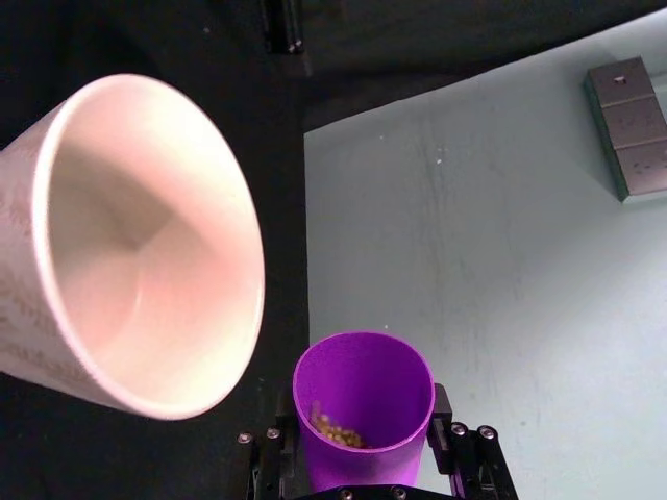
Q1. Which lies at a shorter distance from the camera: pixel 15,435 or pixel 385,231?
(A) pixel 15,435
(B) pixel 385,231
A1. A

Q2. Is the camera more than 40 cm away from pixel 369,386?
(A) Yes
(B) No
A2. B

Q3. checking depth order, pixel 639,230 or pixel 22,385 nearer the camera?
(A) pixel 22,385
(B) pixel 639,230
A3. A

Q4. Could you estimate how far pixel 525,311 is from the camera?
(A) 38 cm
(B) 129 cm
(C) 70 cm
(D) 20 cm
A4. C

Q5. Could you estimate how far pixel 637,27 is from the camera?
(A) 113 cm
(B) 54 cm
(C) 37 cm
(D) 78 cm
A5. D

